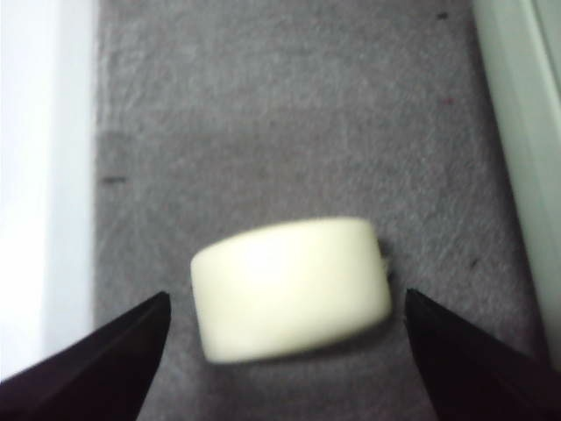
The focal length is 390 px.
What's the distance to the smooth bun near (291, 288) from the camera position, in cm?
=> 11.4 cm
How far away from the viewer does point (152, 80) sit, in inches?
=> 6.6 in
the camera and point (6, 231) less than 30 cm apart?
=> yes
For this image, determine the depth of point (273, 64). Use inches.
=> 6.7 in
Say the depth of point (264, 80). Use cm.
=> 16.8 cm
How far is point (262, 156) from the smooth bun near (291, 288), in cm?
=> 6.5 cm
